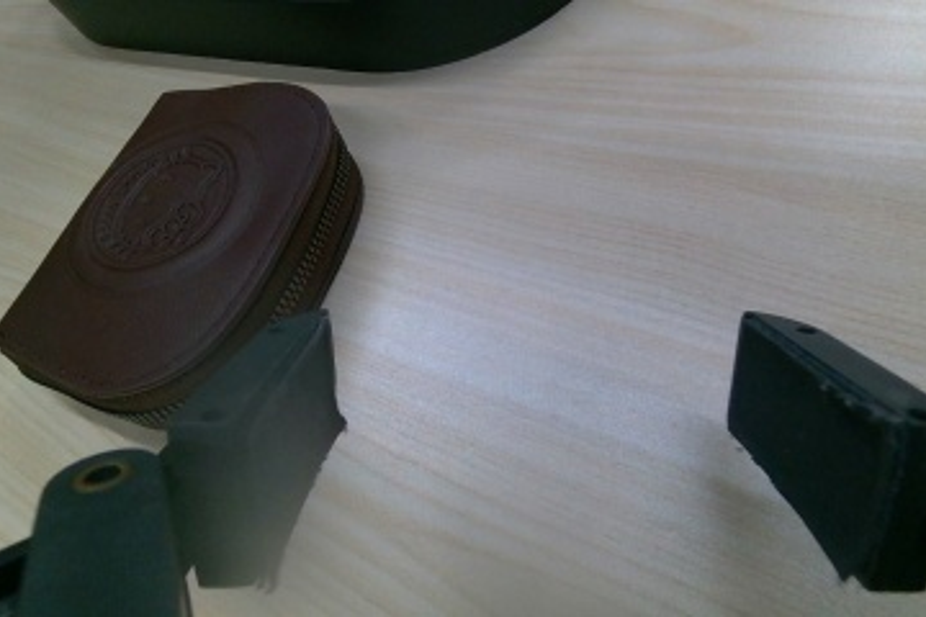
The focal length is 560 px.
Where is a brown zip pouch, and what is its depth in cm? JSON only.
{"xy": [196, 250], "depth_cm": 14.8}
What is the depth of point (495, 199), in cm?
16.8
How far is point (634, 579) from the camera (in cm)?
11.5
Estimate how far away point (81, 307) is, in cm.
15.0
